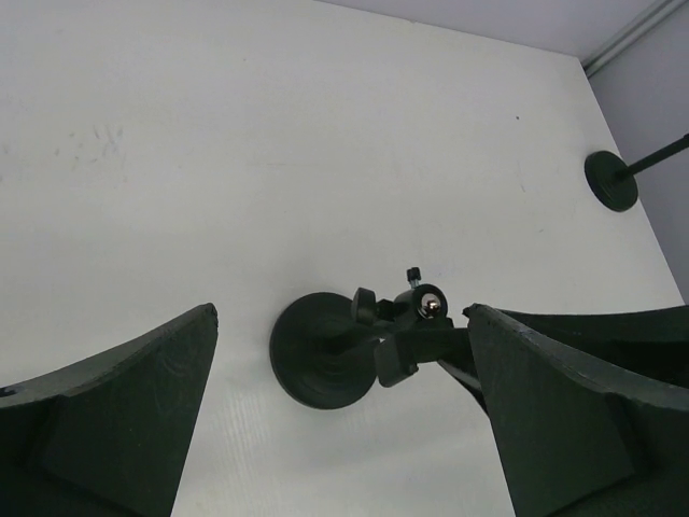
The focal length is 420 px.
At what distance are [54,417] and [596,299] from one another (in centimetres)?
68.0

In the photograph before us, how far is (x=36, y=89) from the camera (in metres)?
0.382

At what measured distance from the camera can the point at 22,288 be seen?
1.083ft

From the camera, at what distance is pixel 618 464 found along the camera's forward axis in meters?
0.069

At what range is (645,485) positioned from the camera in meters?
0.065

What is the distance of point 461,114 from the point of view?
615 mm

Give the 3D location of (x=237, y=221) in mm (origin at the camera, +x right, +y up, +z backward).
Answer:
(-110, 44, -422)

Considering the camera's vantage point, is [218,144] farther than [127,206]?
Yes

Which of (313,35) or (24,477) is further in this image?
(313,35)

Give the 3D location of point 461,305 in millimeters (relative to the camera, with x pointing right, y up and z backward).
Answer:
(136, -48, -504)

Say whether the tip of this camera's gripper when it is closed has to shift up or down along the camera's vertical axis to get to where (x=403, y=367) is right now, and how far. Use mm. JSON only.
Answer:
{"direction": "down", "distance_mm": 41}

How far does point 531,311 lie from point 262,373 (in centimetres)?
35.9

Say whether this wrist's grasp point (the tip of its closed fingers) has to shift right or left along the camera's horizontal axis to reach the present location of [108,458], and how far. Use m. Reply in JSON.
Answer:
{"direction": "left", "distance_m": 0.046}

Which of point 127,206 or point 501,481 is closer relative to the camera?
point 127,206

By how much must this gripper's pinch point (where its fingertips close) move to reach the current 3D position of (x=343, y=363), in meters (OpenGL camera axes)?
(-0.001, -0.078, -0.262)

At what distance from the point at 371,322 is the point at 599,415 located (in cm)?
23.2

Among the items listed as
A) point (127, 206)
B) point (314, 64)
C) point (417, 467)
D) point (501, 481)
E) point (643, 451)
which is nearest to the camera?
point (643, 451)

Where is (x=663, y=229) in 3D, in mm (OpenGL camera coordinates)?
(580, 65, -764)

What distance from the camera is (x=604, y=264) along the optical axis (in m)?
0.643

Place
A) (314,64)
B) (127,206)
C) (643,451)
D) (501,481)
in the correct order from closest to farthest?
(643,451)
(127,206)
(501,481)
(314,64)

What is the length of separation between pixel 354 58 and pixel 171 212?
330 mm

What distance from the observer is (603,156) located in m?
0.715

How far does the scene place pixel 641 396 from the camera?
0.227 ft

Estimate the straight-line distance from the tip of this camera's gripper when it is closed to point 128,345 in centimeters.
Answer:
6.9

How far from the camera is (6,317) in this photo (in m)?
0.321

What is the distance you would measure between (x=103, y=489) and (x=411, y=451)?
38.1cm

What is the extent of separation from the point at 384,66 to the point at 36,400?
601 millimetres
